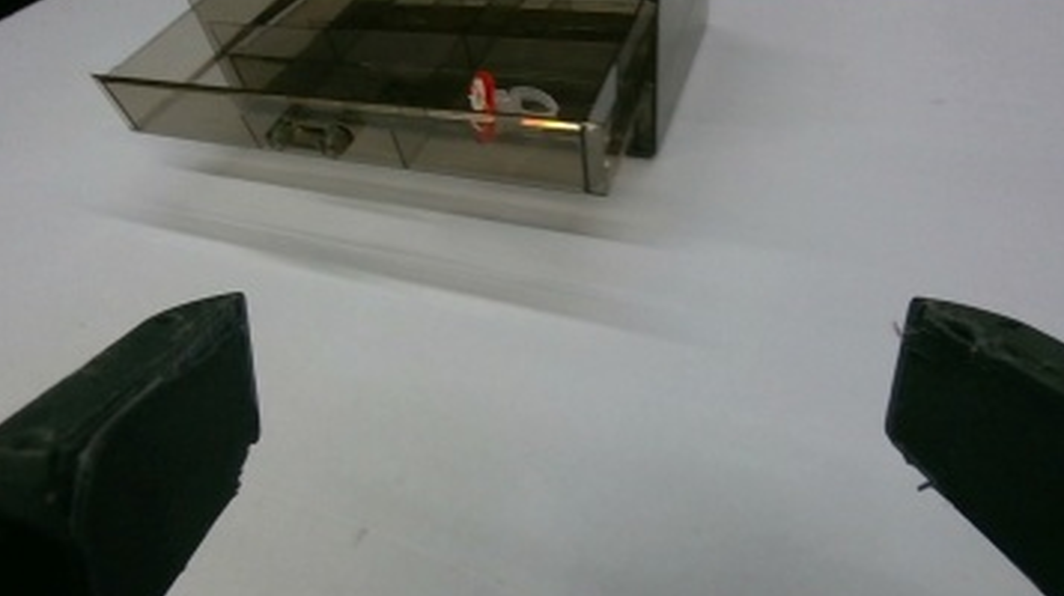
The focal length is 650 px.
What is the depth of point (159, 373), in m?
0.065
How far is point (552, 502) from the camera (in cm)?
18.4
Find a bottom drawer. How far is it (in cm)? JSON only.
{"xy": [335, 78], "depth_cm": 31.2}
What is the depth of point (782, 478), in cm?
18.0
